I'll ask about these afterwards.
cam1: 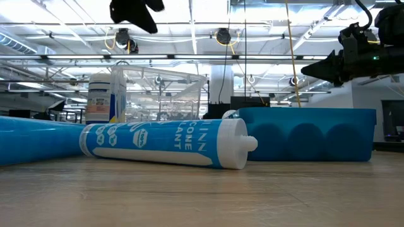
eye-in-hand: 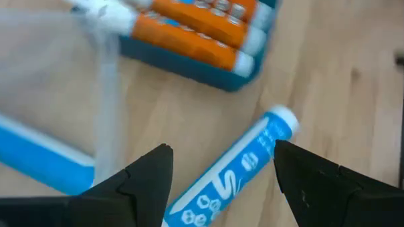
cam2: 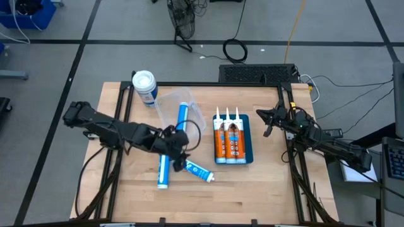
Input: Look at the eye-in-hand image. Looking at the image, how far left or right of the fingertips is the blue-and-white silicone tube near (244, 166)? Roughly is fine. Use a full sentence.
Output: Seen from the wrist camera, the blue-and-white silicone tube near (244, 166) is offset from the fingertips by 4 centimetres to the right.
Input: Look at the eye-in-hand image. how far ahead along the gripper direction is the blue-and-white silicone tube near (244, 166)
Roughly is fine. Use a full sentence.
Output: Ignoring sideways offset, the blue-and-white silicone tube near (244, 166) is ahead of the fingertips along the gripper's axis by 13 centimetres.
